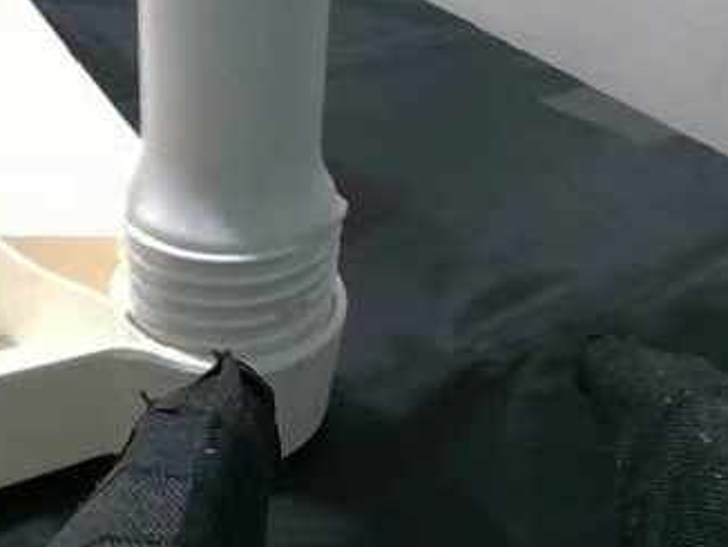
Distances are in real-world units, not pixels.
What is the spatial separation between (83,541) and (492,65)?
0.45 m

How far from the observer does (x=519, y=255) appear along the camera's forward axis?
33.0cm

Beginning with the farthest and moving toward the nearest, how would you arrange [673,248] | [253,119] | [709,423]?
[673,248]
[253,119]
[709,423]

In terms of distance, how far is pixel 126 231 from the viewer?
0.19m

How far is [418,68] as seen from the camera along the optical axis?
1.542 ft

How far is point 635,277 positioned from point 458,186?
8.0cm

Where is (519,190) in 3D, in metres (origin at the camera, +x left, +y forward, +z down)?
(-0.064, 0.373, -0.034)

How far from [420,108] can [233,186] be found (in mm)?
259

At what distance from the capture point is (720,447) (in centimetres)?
7.3

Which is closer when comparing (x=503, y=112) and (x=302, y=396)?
(x=302, y=396)

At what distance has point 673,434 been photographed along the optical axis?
79mm

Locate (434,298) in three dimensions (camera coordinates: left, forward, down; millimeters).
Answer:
(-23, 298, 8)

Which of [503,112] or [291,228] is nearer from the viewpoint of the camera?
[291,228]

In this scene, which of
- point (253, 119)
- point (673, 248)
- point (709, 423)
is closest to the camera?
point (709, 423)

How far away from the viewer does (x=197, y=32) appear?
0.545 feet

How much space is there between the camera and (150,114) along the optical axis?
0.18 meters

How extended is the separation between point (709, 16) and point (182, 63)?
35.0 cm

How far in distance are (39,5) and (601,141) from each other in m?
0.28

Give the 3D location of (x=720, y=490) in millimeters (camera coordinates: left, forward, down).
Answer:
(-28, 71, 17)

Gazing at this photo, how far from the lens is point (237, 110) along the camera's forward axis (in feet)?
0.57

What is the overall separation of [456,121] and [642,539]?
34.9 cm

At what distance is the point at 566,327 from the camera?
0.30 meters
